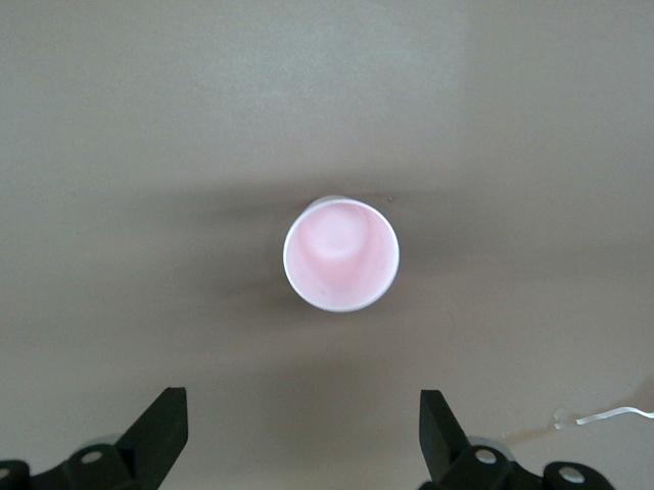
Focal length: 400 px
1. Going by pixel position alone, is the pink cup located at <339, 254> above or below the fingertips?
above
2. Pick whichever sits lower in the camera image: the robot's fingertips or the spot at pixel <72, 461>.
the spot at pixel <72, 461>
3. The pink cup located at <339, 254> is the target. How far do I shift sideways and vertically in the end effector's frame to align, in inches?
right by 0.7 inches, up by 1.7 inches
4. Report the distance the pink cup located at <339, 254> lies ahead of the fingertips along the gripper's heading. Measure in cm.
17.4 centimetres
